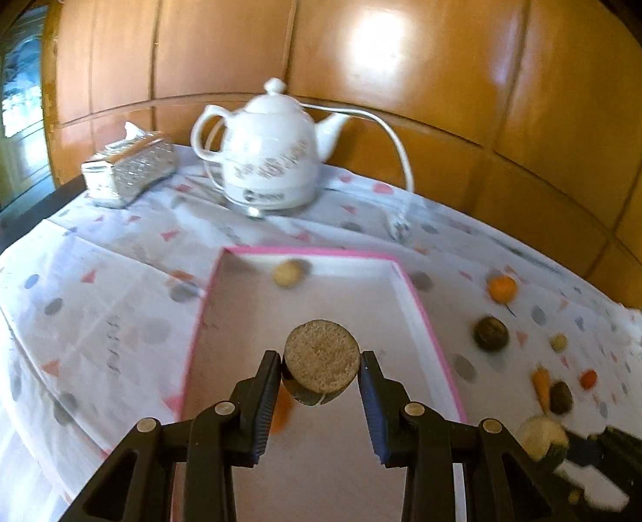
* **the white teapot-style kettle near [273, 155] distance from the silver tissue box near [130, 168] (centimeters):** 26.8
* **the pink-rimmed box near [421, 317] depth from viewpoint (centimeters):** 21.8
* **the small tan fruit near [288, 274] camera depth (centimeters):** 24.8
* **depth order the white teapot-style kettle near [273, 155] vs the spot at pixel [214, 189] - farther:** spot at pixel [214, 189]
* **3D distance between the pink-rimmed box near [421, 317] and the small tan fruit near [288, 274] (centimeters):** 12.8
